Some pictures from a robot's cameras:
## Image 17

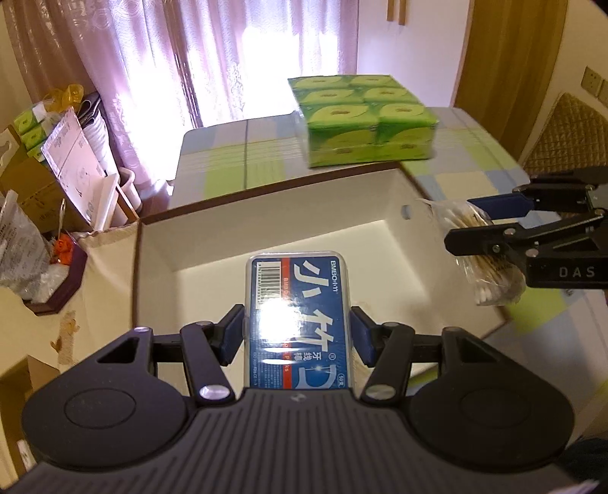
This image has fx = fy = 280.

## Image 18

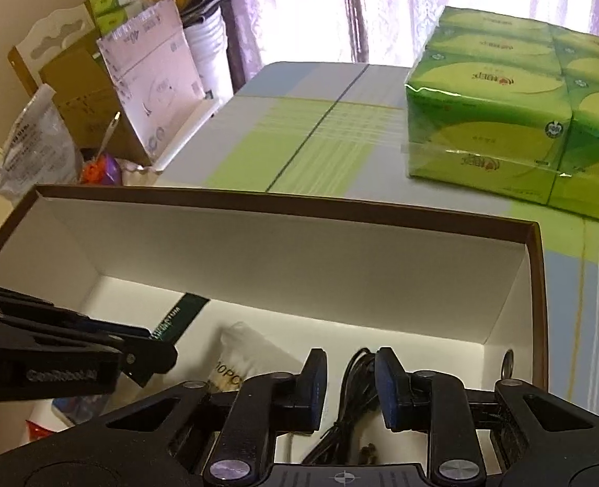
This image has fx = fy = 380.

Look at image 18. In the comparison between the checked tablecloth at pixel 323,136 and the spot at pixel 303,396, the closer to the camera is the spot at pixel 303,396.
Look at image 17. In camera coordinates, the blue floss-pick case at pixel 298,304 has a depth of 13.1 cm.
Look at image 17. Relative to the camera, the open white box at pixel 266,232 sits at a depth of 38.0 cm.
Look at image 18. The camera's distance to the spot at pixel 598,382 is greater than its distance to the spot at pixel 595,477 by 14.4 cm.
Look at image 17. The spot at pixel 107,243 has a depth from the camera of 77.8 cm.
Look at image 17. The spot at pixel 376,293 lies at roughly 36.1 cm from the camera.
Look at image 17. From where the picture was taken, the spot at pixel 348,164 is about 51.7 cm away.
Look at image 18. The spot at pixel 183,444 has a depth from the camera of 6.6 cm.
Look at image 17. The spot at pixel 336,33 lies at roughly 113.9 cm from the camera.
